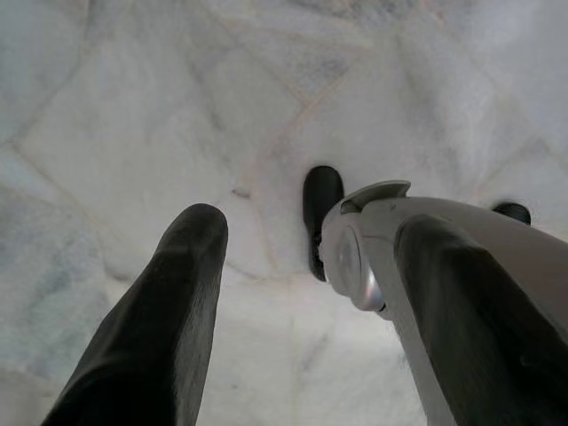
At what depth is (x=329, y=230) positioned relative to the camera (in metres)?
0.382

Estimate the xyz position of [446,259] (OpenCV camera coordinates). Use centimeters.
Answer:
(3.5, 1.0, 7.7)

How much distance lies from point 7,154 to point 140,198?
0.238 meters

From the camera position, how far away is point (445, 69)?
23.89 inches

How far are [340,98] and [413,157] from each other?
0.537 feet

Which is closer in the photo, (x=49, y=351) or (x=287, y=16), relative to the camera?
(x=287, y=16)

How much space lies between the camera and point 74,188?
627mm

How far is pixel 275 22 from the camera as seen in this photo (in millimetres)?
594

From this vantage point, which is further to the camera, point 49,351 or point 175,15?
point 49,351

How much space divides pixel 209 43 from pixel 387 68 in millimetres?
303

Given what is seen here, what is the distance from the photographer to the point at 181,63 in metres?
0.603

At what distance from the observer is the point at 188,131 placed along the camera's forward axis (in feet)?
2.024

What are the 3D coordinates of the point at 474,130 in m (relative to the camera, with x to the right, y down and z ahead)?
(0.329, -0.141, 0.621)

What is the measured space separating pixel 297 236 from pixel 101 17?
0.494 m

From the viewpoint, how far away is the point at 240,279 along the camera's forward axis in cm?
64.6

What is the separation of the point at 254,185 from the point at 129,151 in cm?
22.6

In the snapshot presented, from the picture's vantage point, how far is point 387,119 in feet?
2.018

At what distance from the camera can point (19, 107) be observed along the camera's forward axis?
23.90 inches

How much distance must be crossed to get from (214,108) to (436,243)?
0.579 m

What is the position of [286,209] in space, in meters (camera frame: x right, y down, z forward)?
(0.001, -0.004, 0.633)
